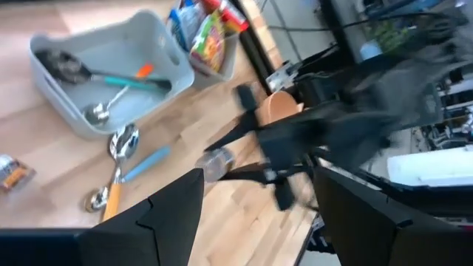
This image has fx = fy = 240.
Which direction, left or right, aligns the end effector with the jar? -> left
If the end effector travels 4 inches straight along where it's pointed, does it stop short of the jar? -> yes
